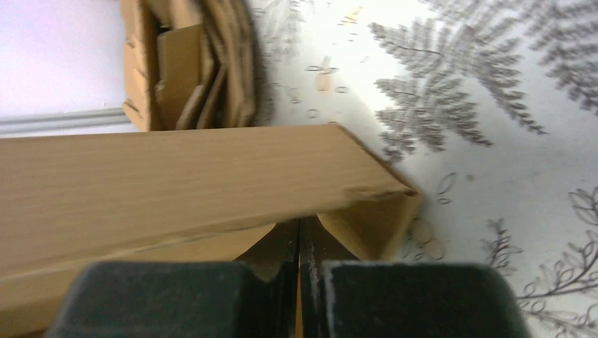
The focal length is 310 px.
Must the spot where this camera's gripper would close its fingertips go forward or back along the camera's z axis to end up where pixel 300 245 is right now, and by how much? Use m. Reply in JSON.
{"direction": "back", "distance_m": 0.052}

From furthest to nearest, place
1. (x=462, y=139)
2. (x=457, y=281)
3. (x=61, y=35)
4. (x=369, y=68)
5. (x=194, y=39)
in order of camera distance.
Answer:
(x=61, y=35)
(x=194, y=39)
(x=369, y=68)
(x=462, y=139)
(x=457, y=281)

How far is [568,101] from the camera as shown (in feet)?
0.227

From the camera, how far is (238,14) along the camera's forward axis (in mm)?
184

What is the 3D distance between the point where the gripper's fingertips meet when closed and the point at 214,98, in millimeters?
87

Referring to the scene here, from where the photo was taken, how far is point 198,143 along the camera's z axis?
10.1 cm

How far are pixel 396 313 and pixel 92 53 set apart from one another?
698 mm

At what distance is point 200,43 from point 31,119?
0.680m

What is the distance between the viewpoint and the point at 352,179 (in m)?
0.103

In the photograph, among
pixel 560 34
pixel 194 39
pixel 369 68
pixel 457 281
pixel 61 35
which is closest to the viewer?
pixel 457 281

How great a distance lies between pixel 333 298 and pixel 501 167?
0.249 feet

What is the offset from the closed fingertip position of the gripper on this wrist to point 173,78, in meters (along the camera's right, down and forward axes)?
(-0.086, -0.082, 0.055)

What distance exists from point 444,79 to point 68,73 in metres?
0.710

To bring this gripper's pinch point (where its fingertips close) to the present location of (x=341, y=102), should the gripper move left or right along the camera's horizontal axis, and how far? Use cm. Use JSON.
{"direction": "right", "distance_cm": 1.8}

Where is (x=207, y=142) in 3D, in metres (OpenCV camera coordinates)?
(-0.032, -0.010, 0.103)

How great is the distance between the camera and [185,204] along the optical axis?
79mm

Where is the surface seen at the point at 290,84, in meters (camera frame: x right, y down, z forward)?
(-0.006, -0.049, 0.168)

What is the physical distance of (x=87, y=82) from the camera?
0.620m

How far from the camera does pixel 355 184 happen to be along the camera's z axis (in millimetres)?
102

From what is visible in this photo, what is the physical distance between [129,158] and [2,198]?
0.094 ft

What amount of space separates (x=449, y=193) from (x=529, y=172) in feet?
0.080

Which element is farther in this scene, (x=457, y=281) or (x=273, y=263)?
(x=273, y=263)

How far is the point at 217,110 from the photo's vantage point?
19.6 centimetres

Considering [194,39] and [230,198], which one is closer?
[230,198]

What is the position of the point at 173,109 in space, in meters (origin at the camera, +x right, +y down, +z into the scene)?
(-0.093, -0.046, 0.221)

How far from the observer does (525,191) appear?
8.0 centimetres
